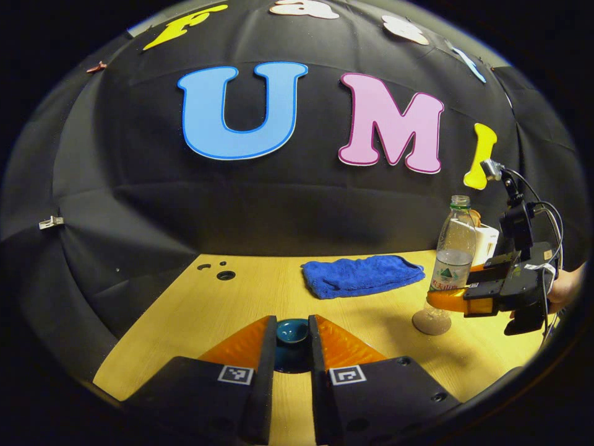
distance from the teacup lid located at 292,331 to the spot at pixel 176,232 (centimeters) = 56.8
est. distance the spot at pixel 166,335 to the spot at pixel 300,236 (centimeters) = 45.5
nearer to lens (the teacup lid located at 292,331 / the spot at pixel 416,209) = teacup lid located at 292,331
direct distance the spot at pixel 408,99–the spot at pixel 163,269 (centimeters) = 98.3
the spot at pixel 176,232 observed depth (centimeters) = 54.4
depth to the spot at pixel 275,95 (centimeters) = 38.2
